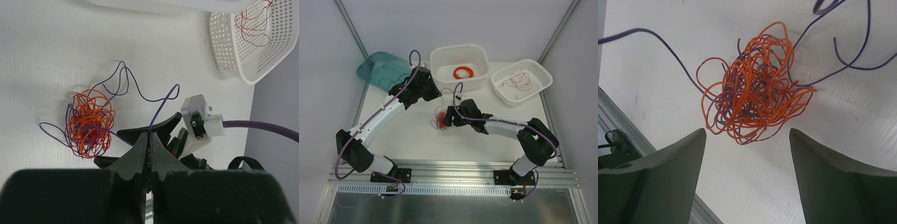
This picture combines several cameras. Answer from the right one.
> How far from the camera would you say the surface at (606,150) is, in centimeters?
About 43.9cm.
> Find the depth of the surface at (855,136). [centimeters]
The depth is 17.0cm.
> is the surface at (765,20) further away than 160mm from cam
yes
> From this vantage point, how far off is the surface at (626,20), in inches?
It's roughly 15.2in from the lens.
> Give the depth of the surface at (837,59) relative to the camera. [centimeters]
17.3cm or so.
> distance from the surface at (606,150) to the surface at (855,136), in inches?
approx 21.0in
